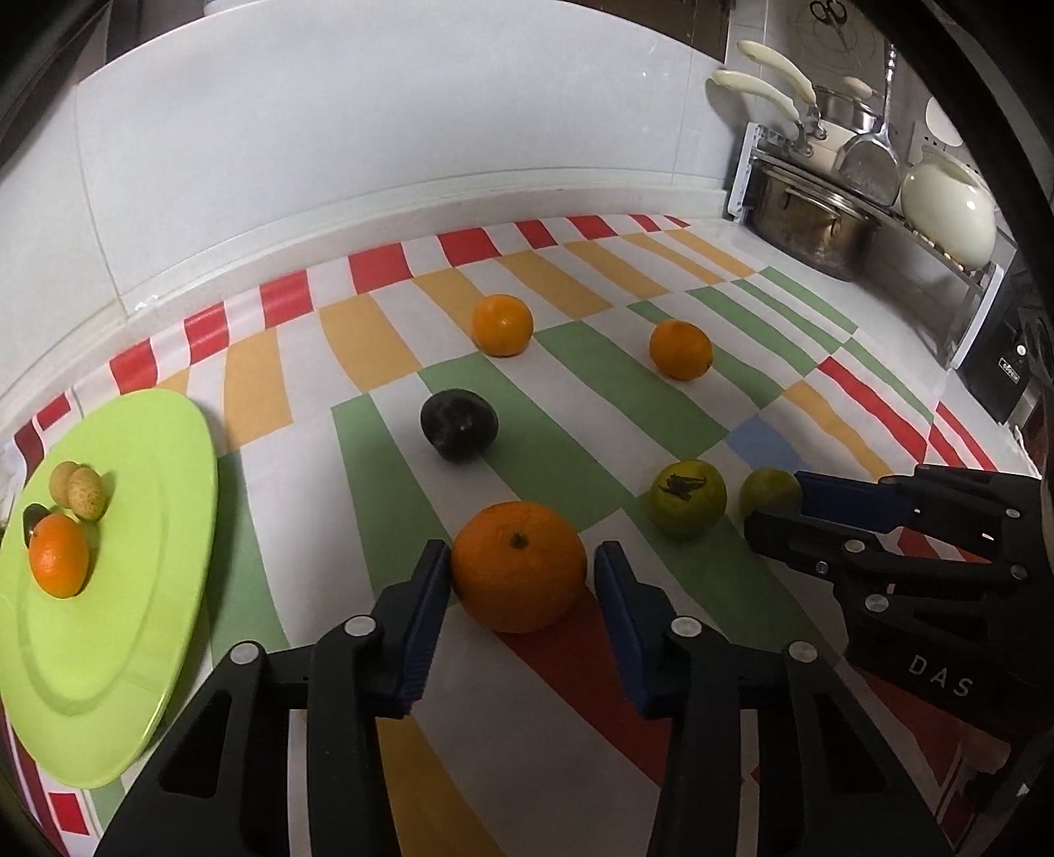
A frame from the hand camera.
- Edge to edge, how wide is the large orange at (518, 560)? (in cm) Roughly is fine. Tell me briefly.
- Something like 4 cm.
- Any idea how wide the dark fruit at (459, 420) is? (in cm) Roughly is fine. Tell me briefly.
- It's about 3 cm across.
- For this photo, is the large orange at (518, 560) or the dark fruit at (459, 420) closer to the camera? Tell me briefly.
- The large orange is the nearer one.
